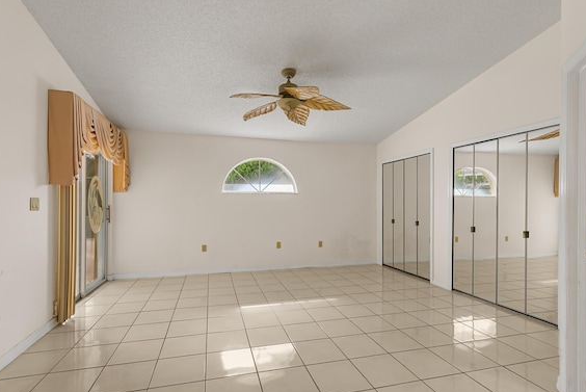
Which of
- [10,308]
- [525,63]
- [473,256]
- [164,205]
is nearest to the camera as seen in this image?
[10,308]

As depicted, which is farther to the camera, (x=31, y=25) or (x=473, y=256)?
(x=473, y=256)

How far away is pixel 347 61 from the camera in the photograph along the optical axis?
135 inches

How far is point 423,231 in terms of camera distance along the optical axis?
16.5ft

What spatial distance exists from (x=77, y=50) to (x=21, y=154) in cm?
127

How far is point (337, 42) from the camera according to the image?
10.1 feet

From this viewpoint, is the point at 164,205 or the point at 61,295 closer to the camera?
the point at 61,295

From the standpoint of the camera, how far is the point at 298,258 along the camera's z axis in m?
5.89

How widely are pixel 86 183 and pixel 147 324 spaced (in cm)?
223

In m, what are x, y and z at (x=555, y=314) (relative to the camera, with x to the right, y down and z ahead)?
(2.70, 1.22, 3.14)

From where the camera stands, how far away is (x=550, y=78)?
3.13m

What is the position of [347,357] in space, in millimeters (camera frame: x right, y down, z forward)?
(436, 1298, 2389)

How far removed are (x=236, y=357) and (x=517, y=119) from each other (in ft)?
12.6

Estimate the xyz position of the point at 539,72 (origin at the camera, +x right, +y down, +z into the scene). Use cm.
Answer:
(256, -128, 323)

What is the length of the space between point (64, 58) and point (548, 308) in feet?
18.9

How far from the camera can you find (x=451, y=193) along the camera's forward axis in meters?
4.36

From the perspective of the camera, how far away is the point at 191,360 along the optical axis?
2.32 metres

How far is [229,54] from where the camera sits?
10.4 ft

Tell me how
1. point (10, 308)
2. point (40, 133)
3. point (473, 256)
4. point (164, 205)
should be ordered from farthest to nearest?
point (164, 205) → point (473, 256) → point (40, 133) → point (10, 308)

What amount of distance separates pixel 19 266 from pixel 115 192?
273cm

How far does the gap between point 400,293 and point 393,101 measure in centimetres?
277

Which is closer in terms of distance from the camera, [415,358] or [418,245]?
[415,358]

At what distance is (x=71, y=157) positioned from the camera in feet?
9.34
